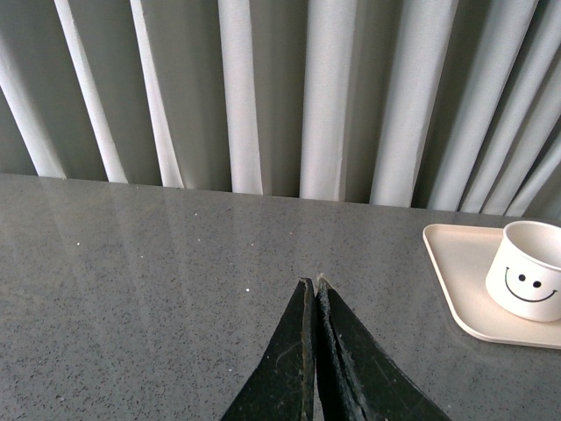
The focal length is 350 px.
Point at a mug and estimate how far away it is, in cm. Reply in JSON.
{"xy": [526, 271], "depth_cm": 37.6}
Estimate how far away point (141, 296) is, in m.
0.43
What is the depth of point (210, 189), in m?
0.70
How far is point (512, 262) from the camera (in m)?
0.39
